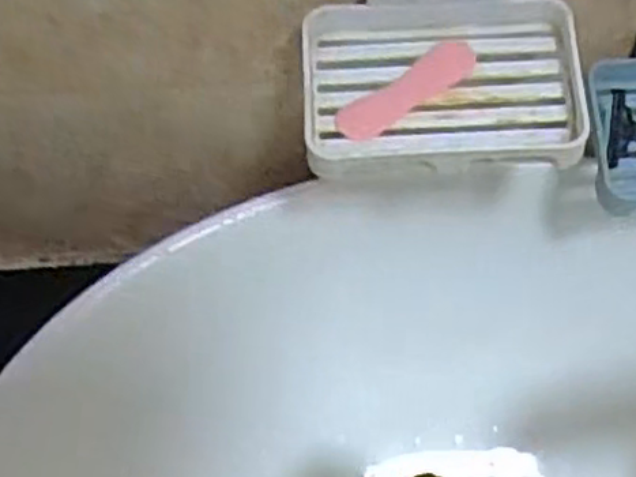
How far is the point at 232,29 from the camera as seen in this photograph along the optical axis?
0.478 meters

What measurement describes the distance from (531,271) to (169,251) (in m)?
0.212

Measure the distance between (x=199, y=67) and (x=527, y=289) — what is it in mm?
230

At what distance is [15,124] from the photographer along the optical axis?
1.825 feet

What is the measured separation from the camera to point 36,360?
0.485 m

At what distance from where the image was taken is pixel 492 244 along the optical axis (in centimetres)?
55.6

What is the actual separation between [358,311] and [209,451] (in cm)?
11.8

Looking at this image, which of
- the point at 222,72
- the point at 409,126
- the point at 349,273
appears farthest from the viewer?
the point at 349,273

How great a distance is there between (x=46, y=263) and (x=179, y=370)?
0.202 meters

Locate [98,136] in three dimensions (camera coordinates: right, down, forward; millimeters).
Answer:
(-123, -57, 563)

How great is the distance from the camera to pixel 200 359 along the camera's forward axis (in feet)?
1.752

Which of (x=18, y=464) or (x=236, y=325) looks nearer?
(x=18, y=464)

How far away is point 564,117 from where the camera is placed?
1.418ft

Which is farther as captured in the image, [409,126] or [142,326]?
[142,326]

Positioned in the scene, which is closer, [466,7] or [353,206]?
[466,7]

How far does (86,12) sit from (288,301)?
0.611 feet

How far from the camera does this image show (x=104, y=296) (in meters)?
0.500

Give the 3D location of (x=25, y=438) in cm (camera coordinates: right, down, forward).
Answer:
(-14.3, 9.8, 47.7)

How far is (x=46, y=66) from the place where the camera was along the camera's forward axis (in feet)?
1.662

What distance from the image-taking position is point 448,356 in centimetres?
57.8

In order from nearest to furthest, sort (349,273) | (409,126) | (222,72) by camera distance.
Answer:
1. (409,126)
2. (222,72)
3. (349,273)

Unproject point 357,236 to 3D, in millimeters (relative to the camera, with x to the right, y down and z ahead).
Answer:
(23, -1, 546)

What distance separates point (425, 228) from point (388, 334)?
71mm
